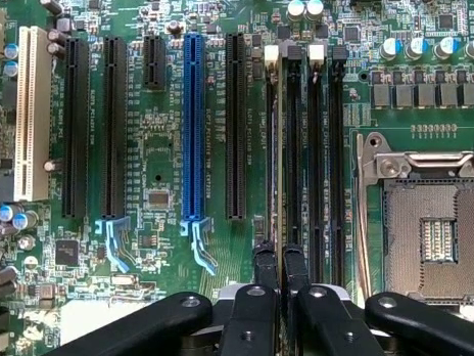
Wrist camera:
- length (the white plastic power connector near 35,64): 3.3 inches.
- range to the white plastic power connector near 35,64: 7.7 inches.
